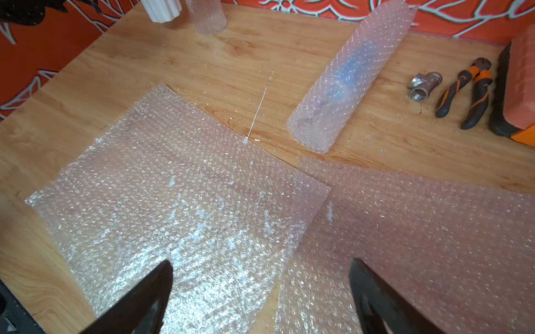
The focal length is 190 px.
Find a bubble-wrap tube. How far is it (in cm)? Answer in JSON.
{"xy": [320, 116], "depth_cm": 26.3}
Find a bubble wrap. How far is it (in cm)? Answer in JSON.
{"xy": [171, 191], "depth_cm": 30.4}
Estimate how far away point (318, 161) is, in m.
0.300
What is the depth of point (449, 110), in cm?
31.6
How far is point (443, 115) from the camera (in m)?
0.301
